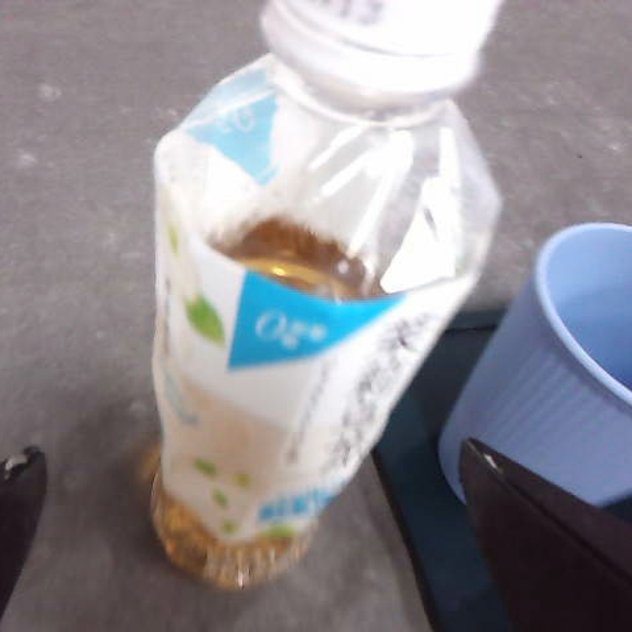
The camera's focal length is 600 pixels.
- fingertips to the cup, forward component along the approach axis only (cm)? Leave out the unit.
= 5.4
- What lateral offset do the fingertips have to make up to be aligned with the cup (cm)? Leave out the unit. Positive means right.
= 9.1
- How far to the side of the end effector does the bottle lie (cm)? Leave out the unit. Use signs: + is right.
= 1.2
